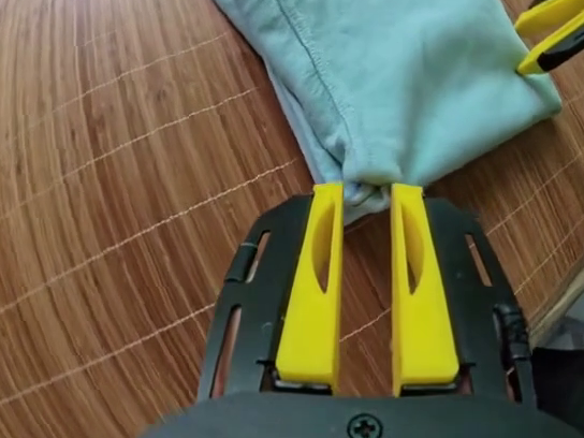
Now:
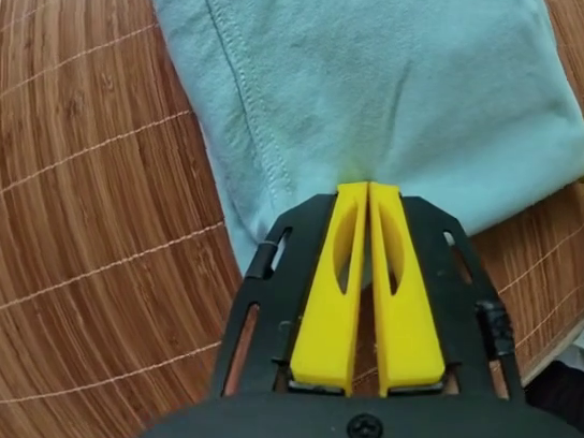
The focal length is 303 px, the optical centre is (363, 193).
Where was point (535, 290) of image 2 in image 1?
[545, 212]
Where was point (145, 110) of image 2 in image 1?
[222, 91]
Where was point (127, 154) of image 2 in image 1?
[210, 121]
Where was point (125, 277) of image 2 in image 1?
[210, 214]
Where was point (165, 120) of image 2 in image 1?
[238, 96]
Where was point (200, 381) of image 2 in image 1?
hidden
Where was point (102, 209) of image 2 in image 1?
[191, 162]
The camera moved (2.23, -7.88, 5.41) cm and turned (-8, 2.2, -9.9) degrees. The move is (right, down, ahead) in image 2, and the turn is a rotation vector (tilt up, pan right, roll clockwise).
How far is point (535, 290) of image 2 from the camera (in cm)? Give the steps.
Match in image 1: (545, 212)
Lens distortion: too large to triangulate
Depth ≈ 25.0 cm
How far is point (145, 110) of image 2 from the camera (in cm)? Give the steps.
Match in image 1: (222, 91)
Lens distortion: too large to triangulate
Depth ≈ 14.0 cm
